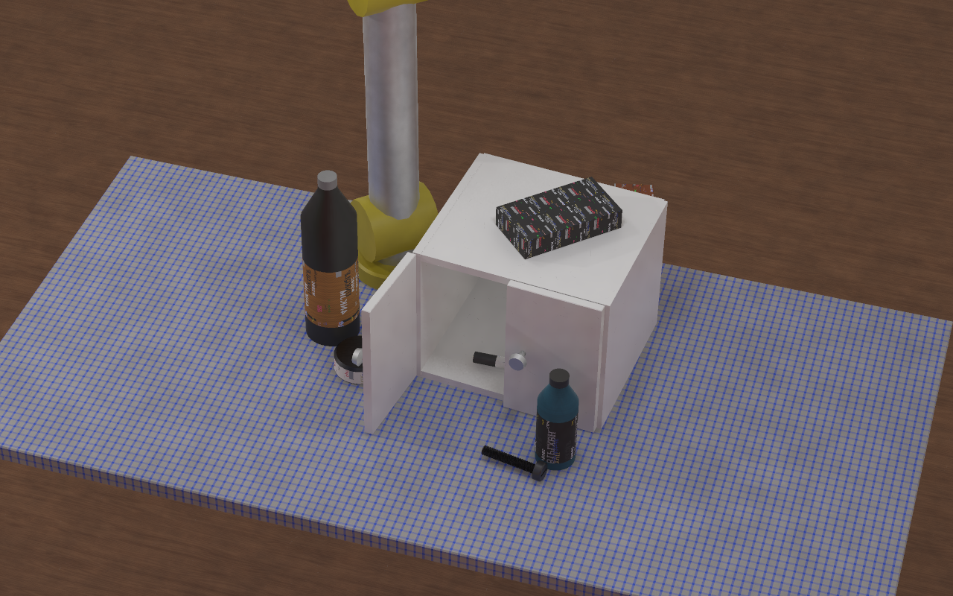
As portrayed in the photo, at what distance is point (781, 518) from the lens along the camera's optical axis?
3270 millimetres

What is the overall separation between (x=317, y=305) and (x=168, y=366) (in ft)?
0.842

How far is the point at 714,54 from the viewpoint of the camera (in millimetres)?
5714

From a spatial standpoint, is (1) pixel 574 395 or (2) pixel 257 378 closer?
(1) pixel 574 395

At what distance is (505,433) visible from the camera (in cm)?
339.6

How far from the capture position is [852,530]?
3252 mm

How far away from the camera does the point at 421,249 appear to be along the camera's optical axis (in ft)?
10.936

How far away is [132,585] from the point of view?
430.7 centimetres

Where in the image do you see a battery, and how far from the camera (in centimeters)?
(489, 360), 348.1 centimeters

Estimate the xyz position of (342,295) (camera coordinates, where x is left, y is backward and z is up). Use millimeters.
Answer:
(212, -3477, 4)

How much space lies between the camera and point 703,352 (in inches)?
139.56

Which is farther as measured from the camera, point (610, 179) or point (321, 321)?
point (610, 179)

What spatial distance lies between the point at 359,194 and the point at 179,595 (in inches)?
51.19

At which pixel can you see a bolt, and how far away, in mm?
(517, 463), 3321 mm

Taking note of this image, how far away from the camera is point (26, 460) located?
11.029 ft

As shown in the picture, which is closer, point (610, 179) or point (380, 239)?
point (380, 239)

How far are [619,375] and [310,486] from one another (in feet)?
1.689

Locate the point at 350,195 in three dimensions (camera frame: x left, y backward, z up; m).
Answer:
(0.300, -5.247, 0.244)

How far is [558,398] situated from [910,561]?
55.24 inches
